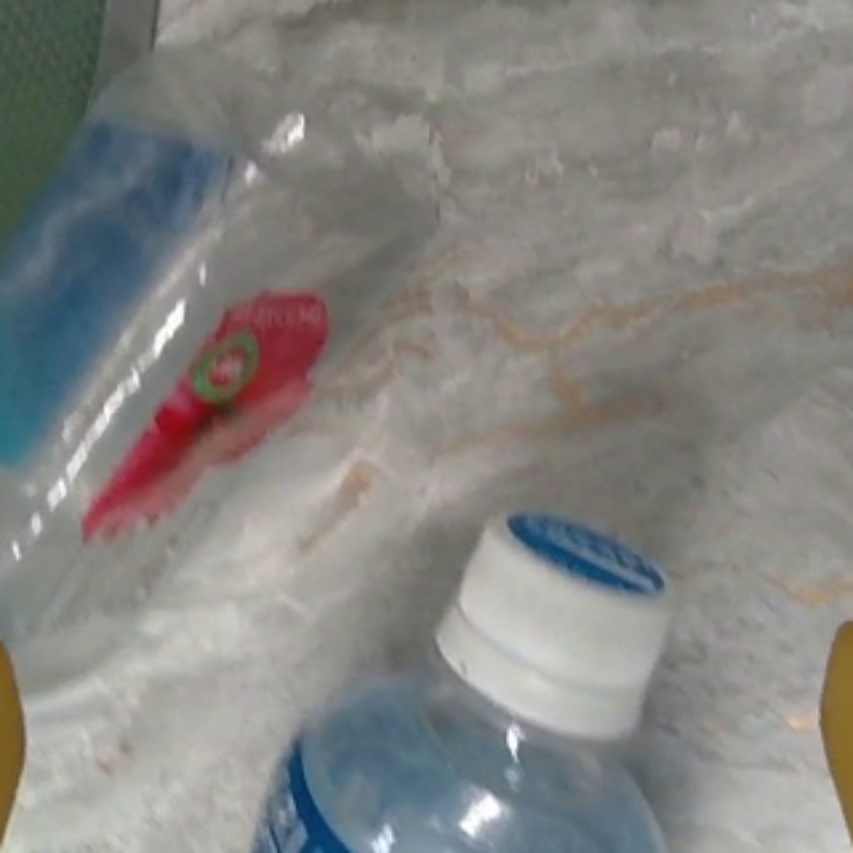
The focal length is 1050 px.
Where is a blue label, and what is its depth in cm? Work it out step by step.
Pixel: (563, 542)
Opposite edges: (507, 522), (665, 585)
Apparent size = sqrt((665 - 507)^2 + (585 - 522)^2) = 170 px
True size: about 2.5 cm
Distance = focal length * true size / apparent size = 1050 * 2.5 / 170 = 15.4 cm
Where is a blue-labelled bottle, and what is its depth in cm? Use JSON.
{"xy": [457, 795], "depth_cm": 14.1}
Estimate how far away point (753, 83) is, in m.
0.17
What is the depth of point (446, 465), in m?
0.20
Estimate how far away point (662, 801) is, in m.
0.18
